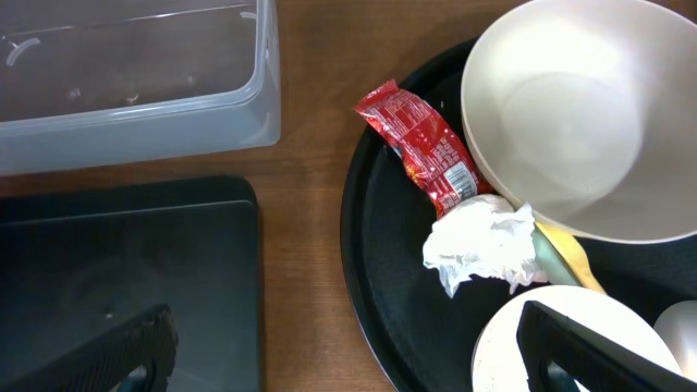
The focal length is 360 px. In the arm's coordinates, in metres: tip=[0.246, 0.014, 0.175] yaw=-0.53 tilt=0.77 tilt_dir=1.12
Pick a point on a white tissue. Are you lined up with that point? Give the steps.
White tissue: at (477, 244)
Where the gripper would land if lowered straight down: (364, 314)
Error right in the picture ≈ 0.079 m
Error up in the picture ≈ 0.047 m
Picture right, in the arm's axes = (cos(yaw), sin(yaw)) = (cos(-0.53), sin(-0.53)) = (0.863, -0.506)
Picture up, in the arm's axes = (-sin(yaw), cos(yaw)) = (0.506, 0.863)
Move = error right * picture right + error up * picture up = 0.079 * (0.863, -0.506) + 0.047 * (0.506, 0.863) = (0.092, 0.001) m
Goal = tip + move = (0.246, 0.014) + (0.092, 0.001) = (0.338, 0.015) m
Distance to move = sqrt(0.092^2 + 0.001^2) = 0.092 m
Lined up (within 0.02 m)? 0.092 >= 0.02, so no
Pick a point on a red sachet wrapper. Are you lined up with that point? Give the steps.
Red sachet wrapper: at (398, 113)
Where the gripper would land if lowered straight down: (364, 314)
Error right in the picture ≈ 0.027 m
Error up in the picture ≈ 0.150 m
Picture right, in the arm's axes = (cos(yaw), sin(yaw)) = (cos(-0.53), sin(-0.53)) = (0.863, -0.506)
Picture up, in the arm's axes = (-sin(yaw), cos(yaw)) = (0.506, 0.863)
Move = error right * picture right + error up * picture up = 0.027 * (0.863, -0.506) + 0.150 * (0.506, 0.863) = (0.099, 0.116) m
Goal = tip + move = (0.246, 0.014) + (0.099, 0.116) = (0.345, 0.130) m
Distance to move = sqrt(0.099^2 + 0.116^2) = 0.153 m
Lined up (within 0.02 m)? 0.153 >= 0.02, so no
